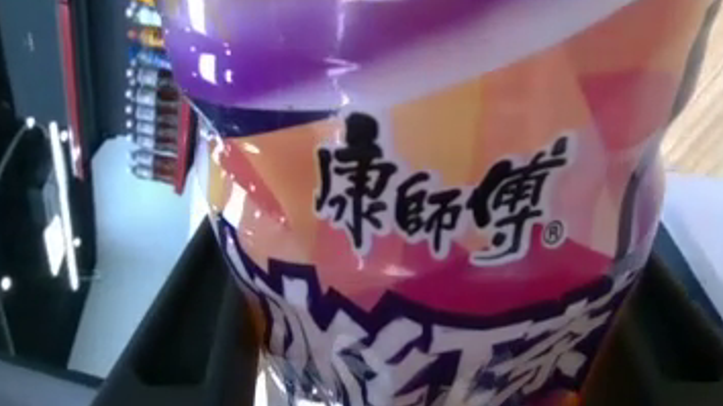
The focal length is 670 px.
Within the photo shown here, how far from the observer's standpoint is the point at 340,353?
78 millimetres

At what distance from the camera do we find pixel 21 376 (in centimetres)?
65.3

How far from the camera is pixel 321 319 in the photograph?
0.076 meters

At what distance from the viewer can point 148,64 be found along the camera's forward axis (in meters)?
2.084

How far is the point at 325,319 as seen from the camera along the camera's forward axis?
0.248 feet
